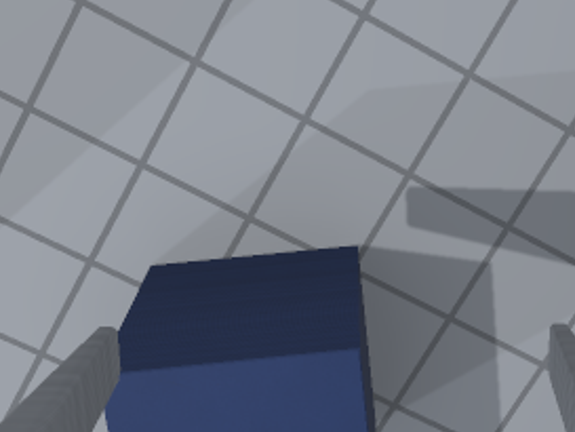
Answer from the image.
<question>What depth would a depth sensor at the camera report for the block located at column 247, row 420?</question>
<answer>0.221 m</answer>
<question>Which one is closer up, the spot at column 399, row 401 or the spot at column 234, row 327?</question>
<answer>the spot at column 234, row 327</answer>
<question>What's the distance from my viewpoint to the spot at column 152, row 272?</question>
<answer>0.269 m</answer>
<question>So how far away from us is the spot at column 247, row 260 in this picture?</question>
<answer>0.268 m</answer>
